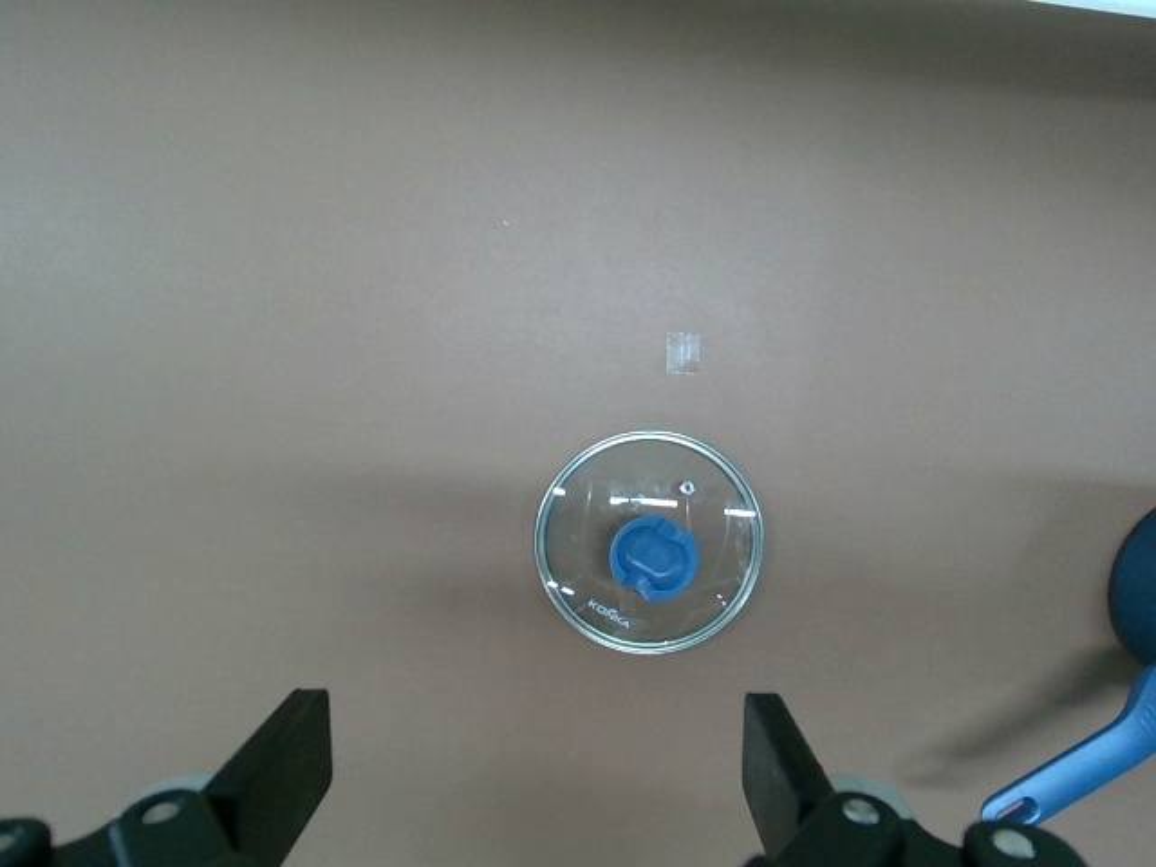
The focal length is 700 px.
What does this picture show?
A clear glass lid with a blue knob lies on a plain greyish-brown surface, with two black gripper fingers at the bottom and part of a blue pan with a handle at the right edge.

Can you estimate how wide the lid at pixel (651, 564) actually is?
I'd estimate 17.2 cm.

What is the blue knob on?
The blue knob is on the round clear lid.

